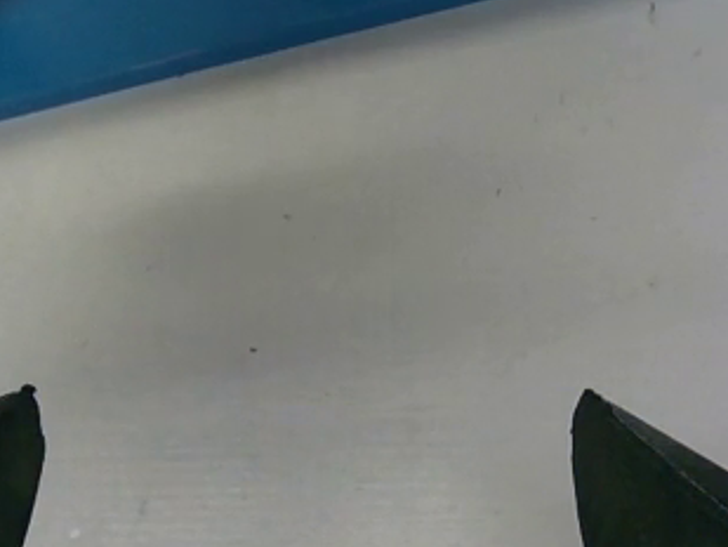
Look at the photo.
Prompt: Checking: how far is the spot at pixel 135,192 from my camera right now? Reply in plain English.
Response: The camera is 40.8 cm from the spot at pixel 135,192.

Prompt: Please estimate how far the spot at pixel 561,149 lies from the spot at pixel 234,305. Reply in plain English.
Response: approx 13.8 cm

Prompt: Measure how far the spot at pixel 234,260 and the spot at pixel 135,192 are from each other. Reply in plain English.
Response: Straight line: 6.8 cm.

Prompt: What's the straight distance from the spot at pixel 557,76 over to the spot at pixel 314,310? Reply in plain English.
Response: ~13.3 cm

